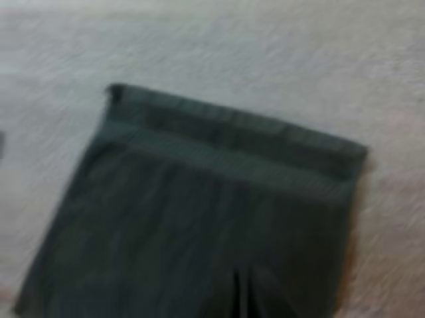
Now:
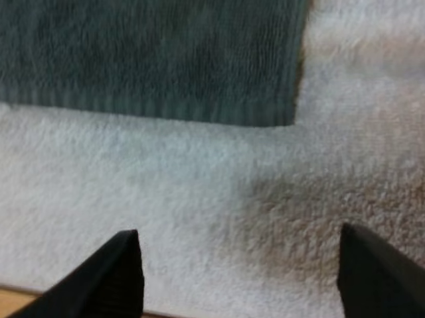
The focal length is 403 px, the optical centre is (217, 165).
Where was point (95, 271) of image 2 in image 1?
on the gripper
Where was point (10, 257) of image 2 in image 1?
out of view
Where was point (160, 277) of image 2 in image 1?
out of view
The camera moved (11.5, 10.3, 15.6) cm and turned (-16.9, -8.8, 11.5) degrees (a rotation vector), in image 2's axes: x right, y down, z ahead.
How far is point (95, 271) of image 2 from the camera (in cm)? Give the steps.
Match in image 1: it moves with the camera, so can't triangulate
Estimated depth ≈ 9.0 cm
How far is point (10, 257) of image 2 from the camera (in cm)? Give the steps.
Match in image 1: out of view, so can't triangulate
Estimated depth ≈ 28.4 cm
